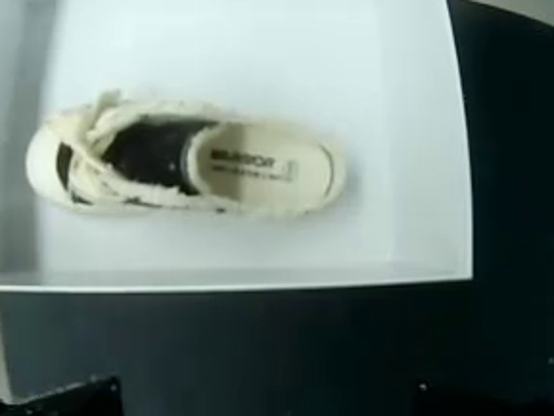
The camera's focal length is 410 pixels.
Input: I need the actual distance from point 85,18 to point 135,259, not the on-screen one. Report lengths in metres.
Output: 0.256m or so.
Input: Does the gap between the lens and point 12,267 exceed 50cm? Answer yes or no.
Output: No
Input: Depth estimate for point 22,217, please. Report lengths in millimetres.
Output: That's 336mm.
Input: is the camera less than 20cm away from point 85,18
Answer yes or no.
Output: No
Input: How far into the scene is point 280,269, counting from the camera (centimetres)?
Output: Looks like 32.9cm.
